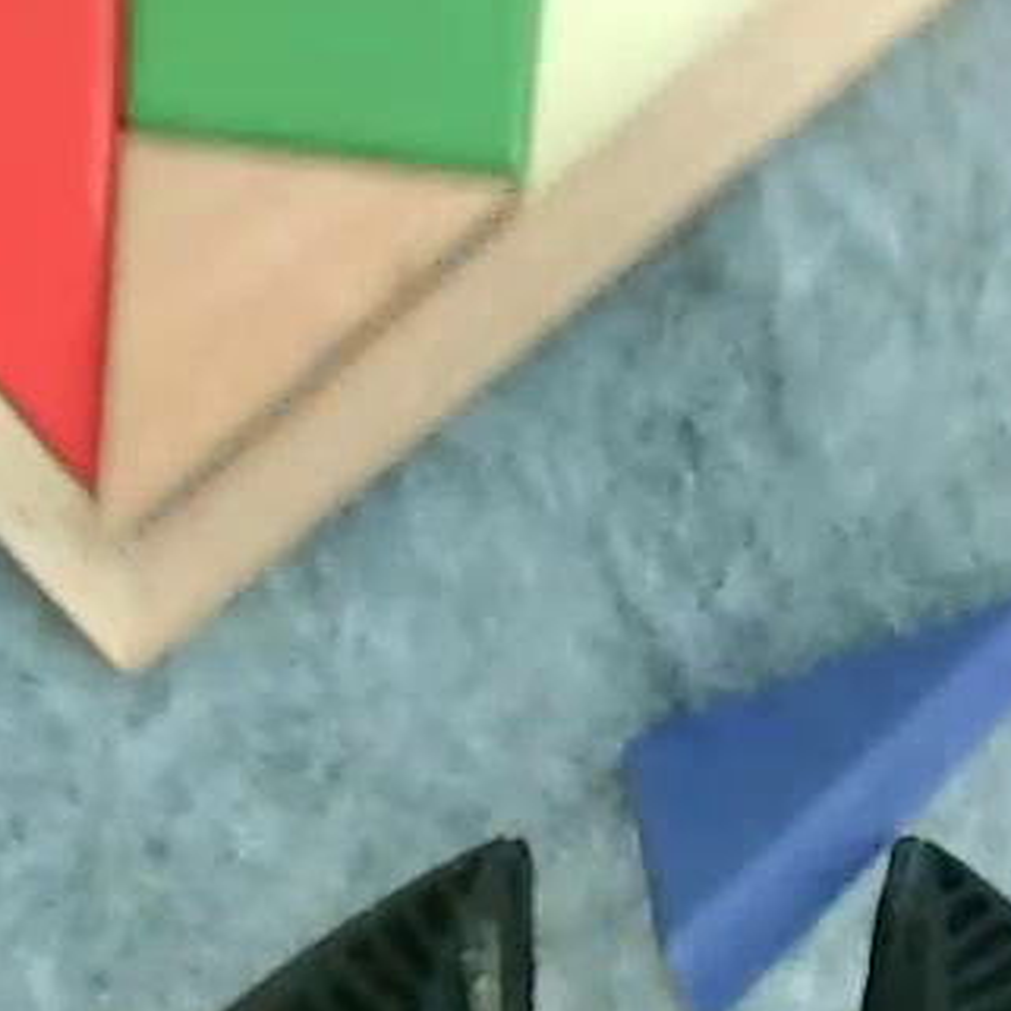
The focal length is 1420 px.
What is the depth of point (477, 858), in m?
0.118
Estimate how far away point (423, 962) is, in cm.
10.8
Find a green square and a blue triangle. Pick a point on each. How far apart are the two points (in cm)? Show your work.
Green square: pixel (322, 4), depth ~ 12.3 cm
Blue triangle: pixel (770, 792), depth ~ 13.1 cm
Offset in the image plane ~ 7.9 cm
Depth offset = 13.1 - 12.3 = 0.8 cm
Total distance = sqrt(offset in the image plane**2 + depth offset**2) = sqrt(7.9**2 + 0.8**2) = 7.9 cm
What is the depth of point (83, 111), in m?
0.123
